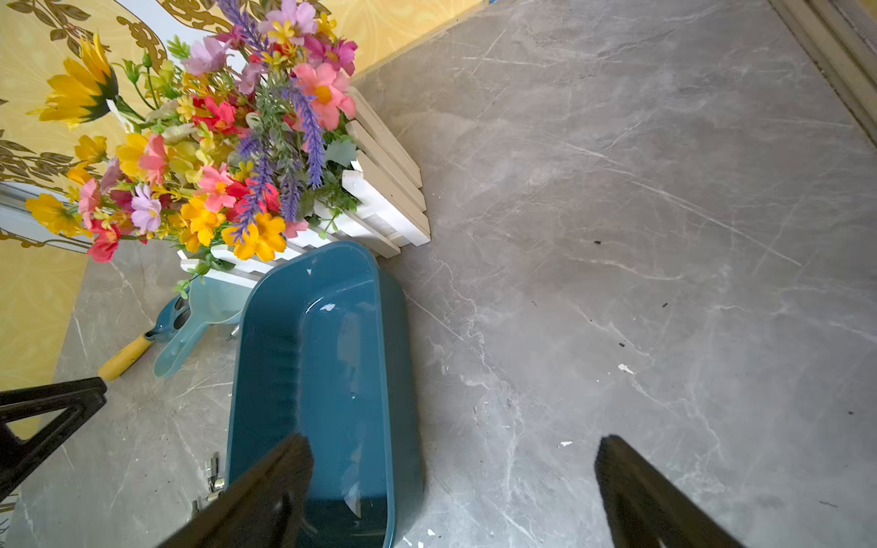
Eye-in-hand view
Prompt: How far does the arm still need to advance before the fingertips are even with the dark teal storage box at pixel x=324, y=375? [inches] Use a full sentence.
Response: In the gripper's forward direction, the gap from the tips to the dark teal storage box at pixel x=324, y=375 measures 7.3 inches.

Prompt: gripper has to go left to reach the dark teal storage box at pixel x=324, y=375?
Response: yes

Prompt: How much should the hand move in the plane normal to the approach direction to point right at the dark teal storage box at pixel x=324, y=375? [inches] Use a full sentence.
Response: The in-plane displacement from the gripper axis to the dark teal storage box at pixel x=324, y=375 amounts to 5.3 inches left and 5.9 inches down.

